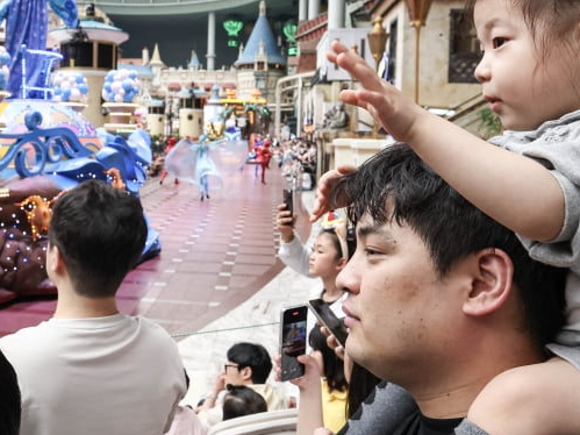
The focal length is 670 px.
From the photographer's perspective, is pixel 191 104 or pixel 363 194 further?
pixel 191 104

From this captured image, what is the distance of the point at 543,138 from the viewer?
1016 mm

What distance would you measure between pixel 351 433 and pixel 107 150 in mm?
8870

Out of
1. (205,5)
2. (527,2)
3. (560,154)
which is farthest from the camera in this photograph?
(205,5)

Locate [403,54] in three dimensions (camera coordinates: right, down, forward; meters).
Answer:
(1.91, -2.94, 12.72)

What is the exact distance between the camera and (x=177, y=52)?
60748mm

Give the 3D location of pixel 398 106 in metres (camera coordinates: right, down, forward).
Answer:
(0.13, -0.15, 0.93)

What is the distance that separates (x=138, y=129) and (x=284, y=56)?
1580 inches

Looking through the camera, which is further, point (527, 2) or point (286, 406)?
point (286, 406)

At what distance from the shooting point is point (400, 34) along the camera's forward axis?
12713 millimetres

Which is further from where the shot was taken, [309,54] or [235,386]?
[309,54]

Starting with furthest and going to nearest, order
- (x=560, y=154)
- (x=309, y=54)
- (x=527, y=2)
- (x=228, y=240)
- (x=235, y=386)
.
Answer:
(x=309, y=54)
(x=228, y=240)
(x=235, y=386)
(x=527, y=2)
(x=560, y=154)

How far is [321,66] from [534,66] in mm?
19093

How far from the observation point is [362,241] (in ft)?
3.28

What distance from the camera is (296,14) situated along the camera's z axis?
5573cm

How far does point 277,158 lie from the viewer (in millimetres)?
29185

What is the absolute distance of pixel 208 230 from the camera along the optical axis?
39.8ft

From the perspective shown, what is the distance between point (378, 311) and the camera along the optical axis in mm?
953

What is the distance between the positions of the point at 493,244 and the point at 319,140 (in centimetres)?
1793

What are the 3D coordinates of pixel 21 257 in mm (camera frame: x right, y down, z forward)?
(-2915, 446, 6854)

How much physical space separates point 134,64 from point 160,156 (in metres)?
18.0

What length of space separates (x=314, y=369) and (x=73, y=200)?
33.2 inches

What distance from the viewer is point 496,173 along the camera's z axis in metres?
0.86
